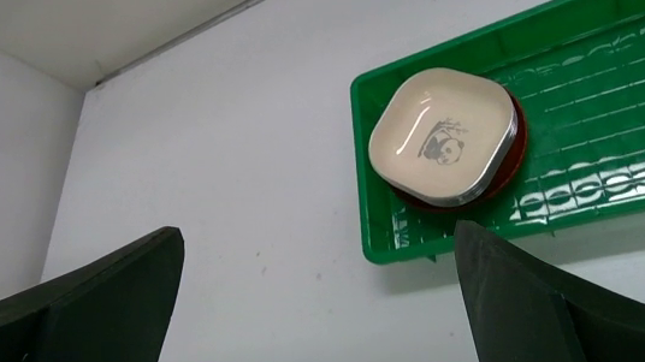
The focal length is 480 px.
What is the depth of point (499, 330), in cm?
10.9
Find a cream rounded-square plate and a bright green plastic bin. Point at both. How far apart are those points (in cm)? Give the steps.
Cream rounded-square plate: at (445, 131), depth ≈ 53.7 cm
Bright green plastic bin: at (609, 66), depth ≈ 50.8 cm
Gap across the image ≈ 18.4 cm
Depth gap = 53.7 − 50.8 = 2.9 cm
Total distance = √(gap across the image² + depth gap²) = √(18.4² + 2.9²) = 18.6 cm
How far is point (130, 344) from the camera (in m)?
0.110
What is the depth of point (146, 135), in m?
0.905
